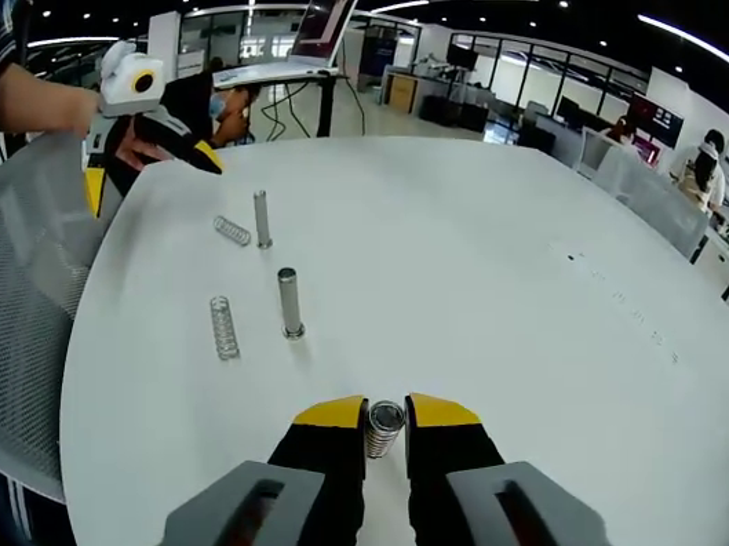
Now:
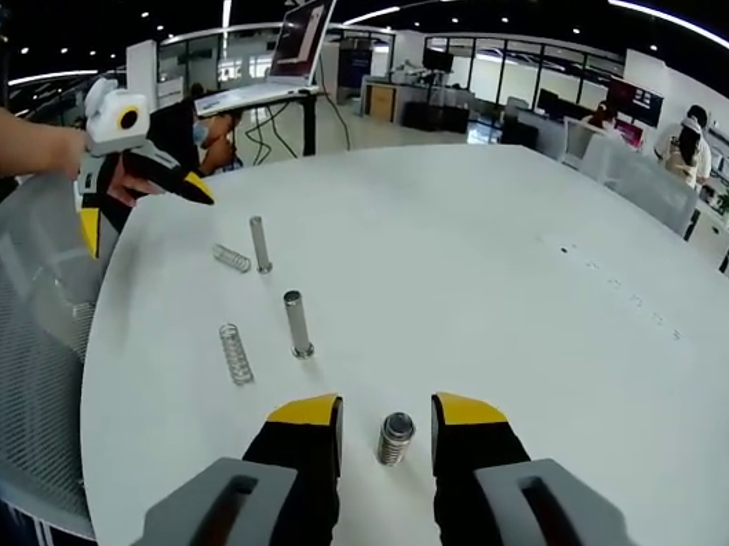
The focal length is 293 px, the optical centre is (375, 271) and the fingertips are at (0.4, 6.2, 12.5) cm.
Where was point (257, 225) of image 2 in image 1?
[260, 199]
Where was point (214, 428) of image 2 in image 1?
[196, 402]
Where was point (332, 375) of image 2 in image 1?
[322, 359]
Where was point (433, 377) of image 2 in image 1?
[424, 371]
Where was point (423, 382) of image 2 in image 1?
[411, 375]
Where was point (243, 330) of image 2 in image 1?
[234, 304]
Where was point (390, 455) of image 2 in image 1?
[374, 448]
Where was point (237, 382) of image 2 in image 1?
[222, 357]
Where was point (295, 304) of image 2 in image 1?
[289, 281]
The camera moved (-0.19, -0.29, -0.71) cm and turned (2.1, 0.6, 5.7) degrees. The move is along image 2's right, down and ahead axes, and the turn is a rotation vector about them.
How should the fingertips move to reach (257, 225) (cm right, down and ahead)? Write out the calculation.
Same point in image 1: (260, 199)
Lens distortion: small
With the camera's turn undone = (260, 199) rotated by (-2.1, -0.6, -5.7) degrees = (251, 222)
Parallax in x = 251 - 257 = -6 px, too small to triangulate
Estimated depth ≈ 25.1 cm
Right of the camera ≈ -10.9 cm
Down from the camera ≈ -4.2 cm
From the fingertips = (right, down, depth) - fingertips = (-10.9, -4.2, 25.1) - (0.4, 6.2, 12.5) = (-11.3, -10.4, 12.6) cm
Between the fingers? no
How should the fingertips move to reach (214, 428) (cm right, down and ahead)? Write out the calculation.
Same point in image 1: (196, 402)
Lens distortion: large, but it mostly cancels out here
With the camera's turn undone = (196, 402) rotated by (-2.1, -0.6, -5.7) degrees = (203, 434)
Parallax in x = 203 - 214 = -11 px
Pixels from centre = 203 - 375 = -172 px
Depth = (focal length * move right - pixels from centre * move ahead) / parallax = (293 * (-0.19) - (-172) * (-0.71)) / (-11) = (-55.67 - 122.12) / (-11) = -177.79 / (-11) = 16.2 cm
Right of the camera ≈ -11.4 cm
Down from the camera ≈ 11.1 cm
From the fingertips = (right, down, depth) - fingertips = (-11.4, 11.1, 16.2) - (0.4, 6.2, 12.5) = (-11.8, 4.9, 3.7) cm
Between the fingers? no
